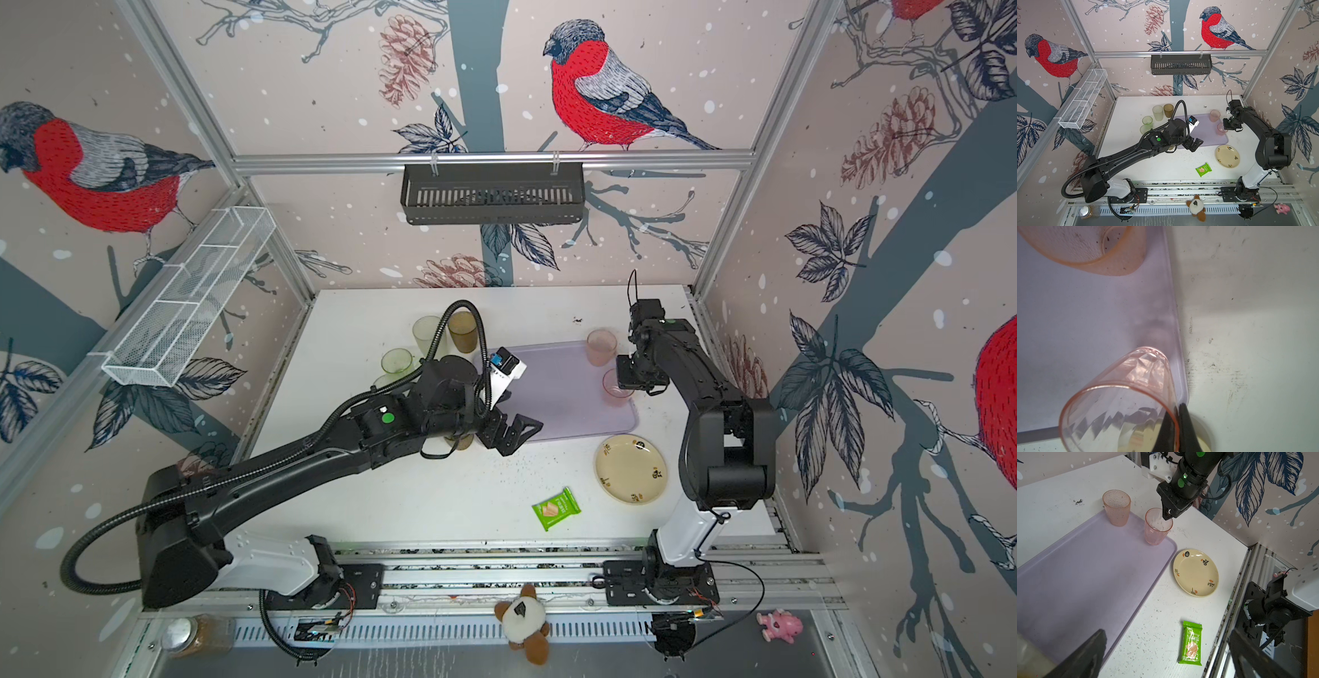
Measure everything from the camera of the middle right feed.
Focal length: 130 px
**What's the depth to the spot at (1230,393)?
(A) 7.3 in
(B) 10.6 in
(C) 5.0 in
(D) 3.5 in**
A

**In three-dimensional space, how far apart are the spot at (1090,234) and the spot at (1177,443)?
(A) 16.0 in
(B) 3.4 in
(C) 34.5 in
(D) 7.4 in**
D

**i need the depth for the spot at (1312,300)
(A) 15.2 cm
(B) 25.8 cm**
A

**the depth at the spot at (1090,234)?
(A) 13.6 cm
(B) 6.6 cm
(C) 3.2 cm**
A

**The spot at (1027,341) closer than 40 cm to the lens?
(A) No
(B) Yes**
B

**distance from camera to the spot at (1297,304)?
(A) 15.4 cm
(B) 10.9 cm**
A

